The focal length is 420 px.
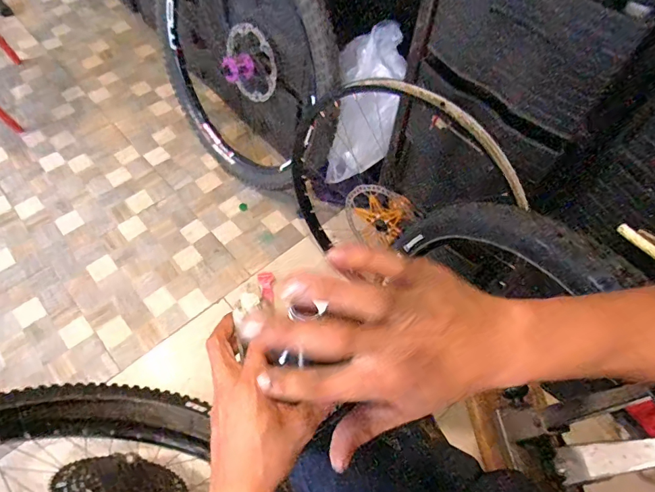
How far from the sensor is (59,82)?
1.611 m

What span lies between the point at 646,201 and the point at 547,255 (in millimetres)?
188

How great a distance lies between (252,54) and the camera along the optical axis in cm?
114.6

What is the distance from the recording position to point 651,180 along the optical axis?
1.910ft

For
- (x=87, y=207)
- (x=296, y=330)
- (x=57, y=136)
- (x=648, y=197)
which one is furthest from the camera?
(x=57, y=136)

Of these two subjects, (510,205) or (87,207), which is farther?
(87,207)

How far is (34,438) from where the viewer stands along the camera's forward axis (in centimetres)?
80.6

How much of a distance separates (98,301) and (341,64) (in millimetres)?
886

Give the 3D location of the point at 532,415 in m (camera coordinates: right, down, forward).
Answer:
(0.398, 0.330, 0.824)

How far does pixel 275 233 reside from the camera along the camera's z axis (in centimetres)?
128.2

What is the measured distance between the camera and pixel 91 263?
1.209 metres

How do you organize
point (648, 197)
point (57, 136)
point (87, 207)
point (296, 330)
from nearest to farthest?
point (296, 330) → point (648, 197) → point (87, 207) → point (57, 136)

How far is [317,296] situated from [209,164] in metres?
1.255

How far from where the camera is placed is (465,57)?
724mm

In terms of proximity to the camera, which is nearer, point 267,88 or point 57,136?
point 267,88

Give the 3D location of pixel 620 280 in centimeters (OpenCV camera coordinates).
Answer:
(47.1, 5.6, 68.1)

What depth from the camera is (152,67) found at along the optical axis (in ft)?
5.400

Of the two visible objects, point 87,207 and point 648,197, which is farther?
point 87,207

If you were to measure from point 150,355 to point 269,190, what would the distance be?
599 mm

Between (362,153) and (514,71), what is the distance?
1.472 feet

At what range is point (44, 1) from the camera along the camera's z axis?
6.065 ft

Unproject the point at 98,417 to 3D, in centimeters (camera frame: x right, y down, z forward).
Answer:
(-49.1, 36.7, 90.9)

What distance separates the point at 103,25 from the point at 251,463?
2.024 metres
